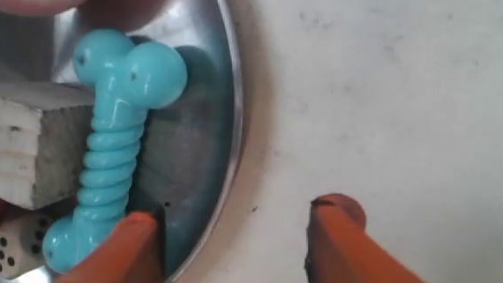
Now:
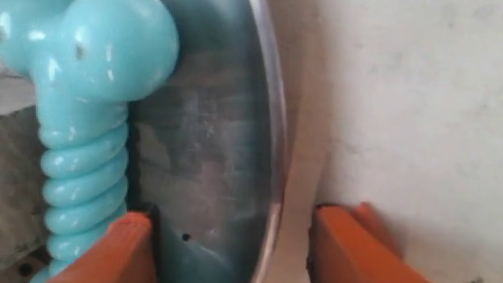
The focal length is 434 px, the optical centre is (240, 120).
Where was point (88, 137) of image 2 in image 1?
[122, 127]
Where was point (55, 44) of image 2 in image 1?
[117, 70]
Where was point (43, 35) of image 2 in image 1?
[112, 65]
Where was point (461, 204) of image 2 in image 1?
[329, 190]
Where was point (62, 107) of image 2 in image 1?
[112, 106]
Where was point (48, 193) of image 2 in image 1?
[87, 159]
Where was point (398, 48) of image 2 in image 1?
[305, 101]
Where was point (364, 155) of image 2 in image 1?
[282, 159]
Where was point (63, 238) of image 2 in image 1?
[89, 190]
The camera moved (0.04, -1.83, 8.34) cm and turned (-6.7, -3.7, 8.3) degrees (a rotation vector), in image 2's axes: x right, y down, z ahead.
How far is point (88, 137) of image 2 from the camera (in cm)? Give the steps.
Match in image 1: (122, 127)
Lens distortion: small
Without the rotation = (122, 127) rotated by (6.7, 3.7, -8.3) degrees = (150, 91)
Parallax in x = 150 - 88 = 62 px
Pixels from centre = 150 - 240 = -90 px
Depth = (focal length * move right - pixels from centre * move ahead) / parallax = (434 * 0.04 - (-90) * 8.34) / 62 = (17.36 - (-750.6)) / 62 = 767.96 / 62 = 12.4 cm
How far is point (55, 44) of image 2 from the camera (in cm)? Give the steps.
Match in image 1: (117, 70)
Lens distortion: small
Without the rotation = (117, 70) rotated by (6.7, 3.7, -8.3) degrees = (135, 36)
Parallax in x = 135 - 55 = 80 px
Pixels from centre = 135 - 240 = -105 px
Depth = (focal length * move right - pixels from centre * move ahead) / parallax = (434 * 0.04 - (-105) * 8.34) / 80 = (17.36 - (-875.7)) / 80 = 893.06 / 80 = 11.2 cm
